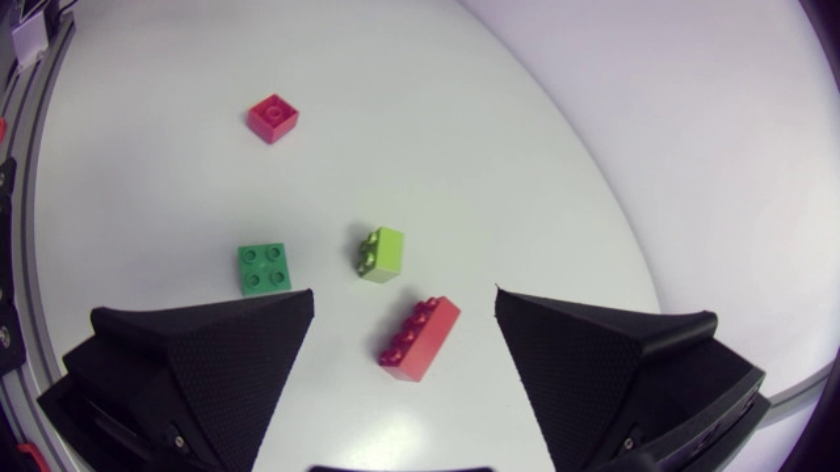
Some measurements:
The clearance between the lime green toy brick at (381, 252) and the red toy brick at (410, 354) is 1.1 inches.
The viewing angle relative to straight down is 38°.
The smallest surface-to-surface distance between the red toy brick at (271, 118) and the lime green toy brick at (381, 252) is 4.3 inches.
